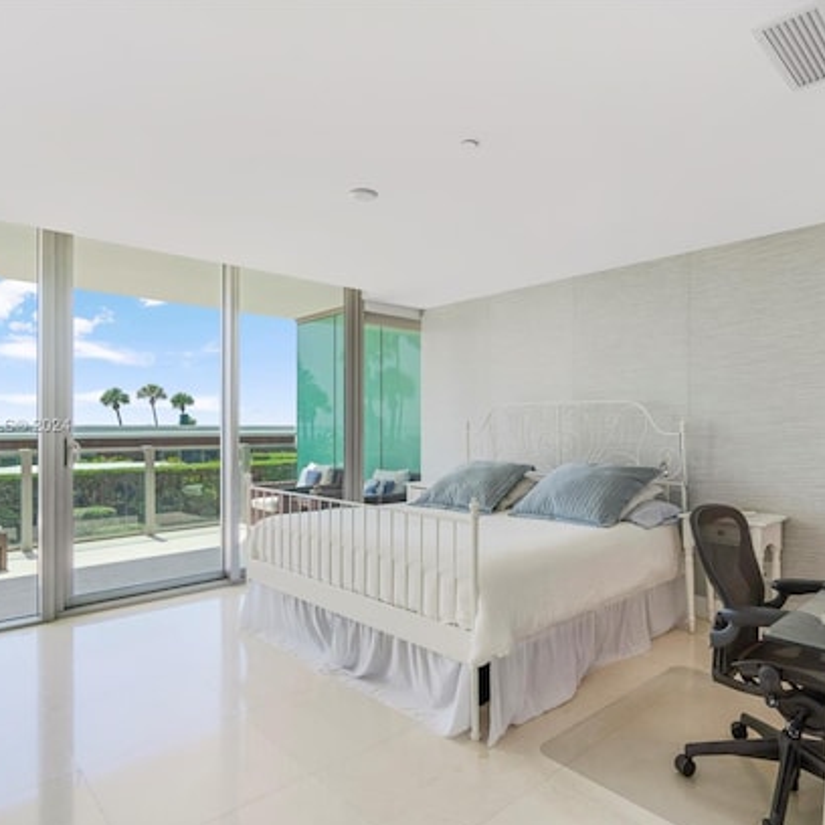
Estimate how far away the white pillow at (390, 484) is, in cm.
546.1
